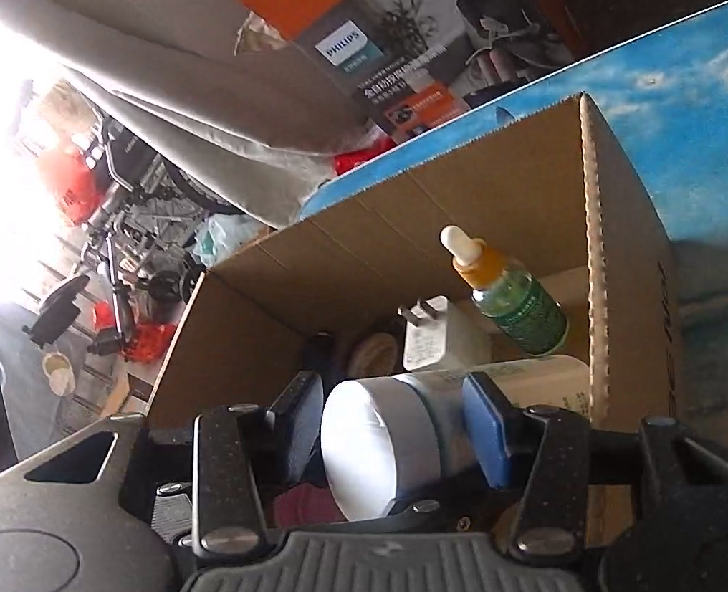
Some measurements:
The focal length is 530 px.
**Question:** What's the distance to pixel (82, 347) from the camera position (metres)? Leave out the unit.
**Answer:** 2.25

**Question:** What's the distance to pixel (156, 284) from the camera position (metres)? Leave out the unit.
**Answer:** 2.04

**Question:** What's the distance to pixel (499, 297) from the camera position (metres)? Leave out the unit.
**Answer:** 0.26

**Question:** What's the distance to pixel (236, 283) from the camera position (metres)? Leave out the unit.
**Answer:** 0.42

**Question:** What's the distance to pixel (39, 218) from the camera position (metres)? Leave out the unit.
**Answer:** 2.16

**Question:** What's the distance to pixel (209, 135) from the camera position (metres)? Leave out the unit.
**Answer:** 1.41

